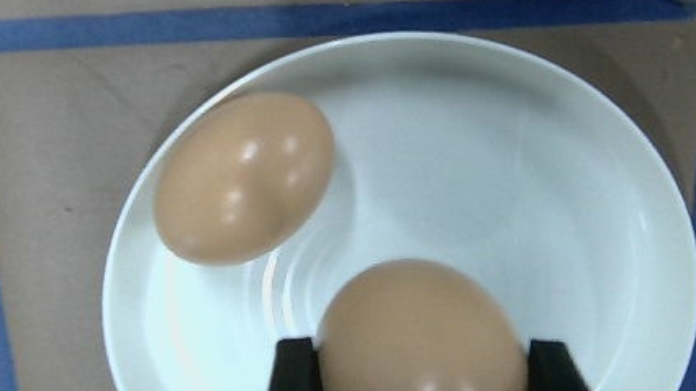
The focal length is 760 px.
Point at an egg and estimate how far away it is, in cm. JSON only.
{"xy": [424, 360], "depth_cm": 13.4}
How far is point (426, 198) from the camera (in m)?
0.237
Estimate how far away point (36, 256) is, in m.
0.247
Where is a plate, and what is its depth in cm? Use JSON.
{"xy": [485, 162], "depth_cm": 23.3}
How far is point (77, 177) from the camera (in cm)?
23.9
